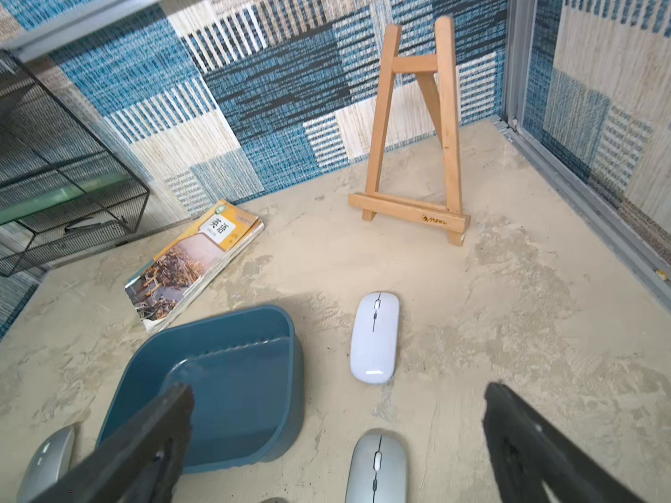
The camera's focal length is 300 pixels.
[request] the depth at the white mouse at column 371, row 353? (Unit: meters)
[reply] The camera is 0.369 meters from the white mouse at column 371, row 353.
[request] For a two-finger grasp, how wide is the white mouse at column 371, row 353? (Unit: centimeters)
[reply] Looks like 5.6 centimeters.
